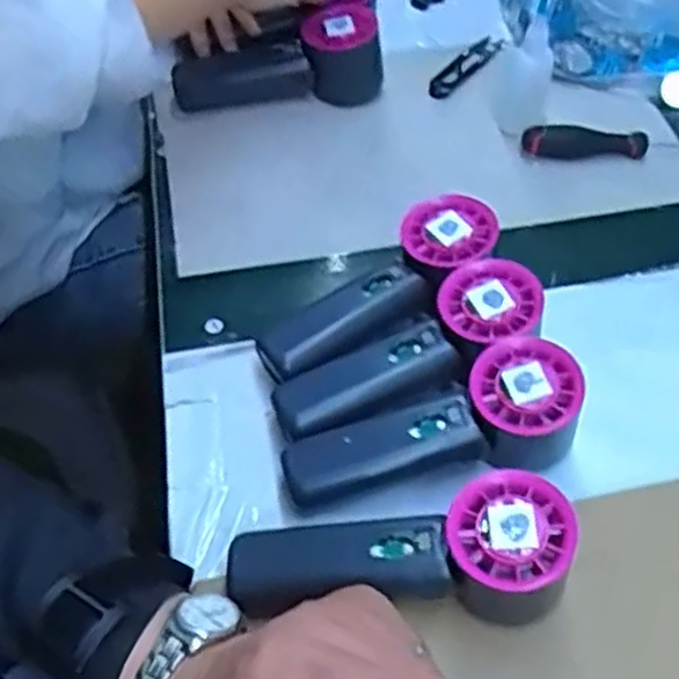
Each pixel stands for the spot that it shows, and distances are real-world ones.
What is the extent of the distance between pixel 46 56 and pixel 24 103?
24 mm

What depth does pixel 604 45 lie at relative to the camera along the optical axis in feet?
2.205

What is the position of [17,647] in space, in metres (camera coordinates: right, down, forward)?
(-0.131, 0.126, 0.350)

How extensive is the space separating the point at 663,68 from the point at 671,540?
1.299 ft

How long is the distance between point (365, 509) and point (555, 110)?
1.223 feet

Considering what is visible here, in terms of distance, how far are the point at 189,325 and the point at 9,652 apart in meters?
0.214

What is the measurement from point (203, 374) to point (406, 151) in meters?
0.267

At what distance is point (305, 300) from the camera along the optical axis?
0.503 metres

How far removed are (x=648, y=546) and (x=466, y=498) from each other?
132 mm

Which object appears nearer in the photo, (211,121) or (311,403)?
(311,403)

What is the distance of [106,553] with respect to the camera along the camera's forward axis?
1.221 ft

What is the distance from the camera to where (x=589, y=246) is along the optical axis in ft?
1.783

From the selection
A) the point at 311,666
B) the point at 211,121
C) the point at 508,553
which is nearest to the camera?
the point at 311,666

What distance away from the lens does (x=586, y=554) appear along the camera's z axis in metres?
0.449

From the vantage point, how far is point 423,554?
0.368 metres

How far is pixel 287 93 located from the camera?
0.647 m

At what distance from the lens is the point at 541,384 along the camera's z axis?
0.404 meters

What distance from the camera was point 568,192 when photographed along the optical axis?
0.590 meters

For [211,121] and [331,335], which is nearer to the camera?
[331,335]

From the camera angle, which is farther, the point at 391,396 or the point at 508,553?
the point at 391,396

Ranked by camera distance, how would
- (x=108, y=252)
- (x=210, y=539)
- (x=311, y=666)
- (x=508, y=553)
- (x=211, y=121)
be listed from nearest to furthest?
(x=311, y=666)
(x=508, y=553)
(x=210, y=539)
(x=211, y=121)
(x=108, y=252)

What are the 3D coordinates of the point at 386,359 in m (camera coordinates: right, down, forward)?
(0.026, 0.011, 0.445)

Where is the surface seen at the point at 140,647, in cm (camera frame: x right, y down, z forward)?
(-7.9, 12.4, 33.9)
